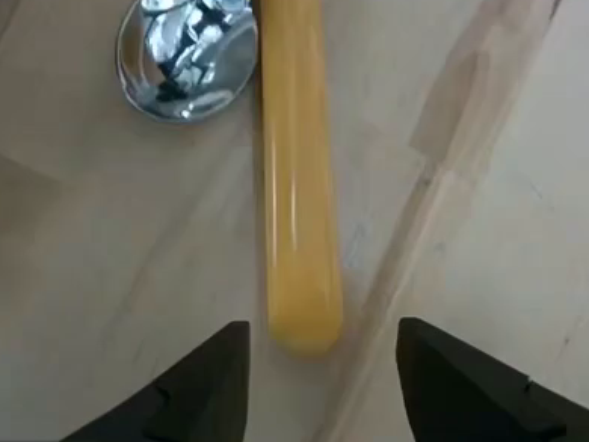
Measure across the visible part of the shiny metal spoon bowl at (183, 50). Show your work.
True size ≈ 3.1 cm
Edges: (117, 49), (255, 49)
Size in the image = 255 - 117 = 138 px
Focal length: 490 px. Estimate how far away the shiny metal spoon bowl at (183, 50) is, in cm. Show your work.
Depth = focal length * true size / size in the image = 490 * 3.1 / 138 = 11.0 cm
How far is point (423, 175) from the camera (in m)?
0.129
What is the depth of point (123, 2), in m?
0.113
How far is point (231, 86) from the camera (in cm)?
11.2
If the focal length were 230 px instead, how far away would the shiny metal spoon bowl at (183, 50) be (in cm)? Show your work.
Depth = focal length * true size / size in the image = 230 * 3.1 / 138 = 5.2 cm
